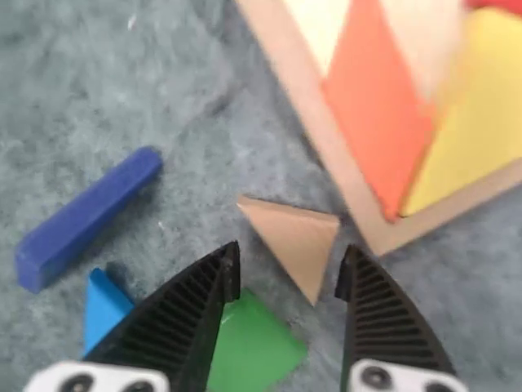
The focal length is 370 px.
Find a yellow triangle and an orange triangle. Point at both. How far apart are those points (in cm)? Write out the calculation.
Yellow triangle: at (477, 140), depth ≈ 12.1 cm
Orange triangle: at (381, 114), depth ≈ 11.7 cm
Offset in the image plane ≈ 3.4 cm
Depth offset = 12.1 − 11.7 = 0.4 cm
Distance = √(offset in the image plane² + depth offset²) = √(3.4² + 0.4²) = 3.4 cm
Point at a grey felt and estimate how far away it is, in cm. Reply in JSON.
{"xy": [106, 77], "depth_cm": 11.3}
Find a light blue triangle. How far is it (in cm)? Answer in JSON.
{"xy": [109, 305], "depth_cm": 12.5}
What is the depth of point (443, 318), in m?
0.151
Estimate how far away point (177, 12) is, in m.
0.109
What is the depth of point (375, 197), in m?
0.125
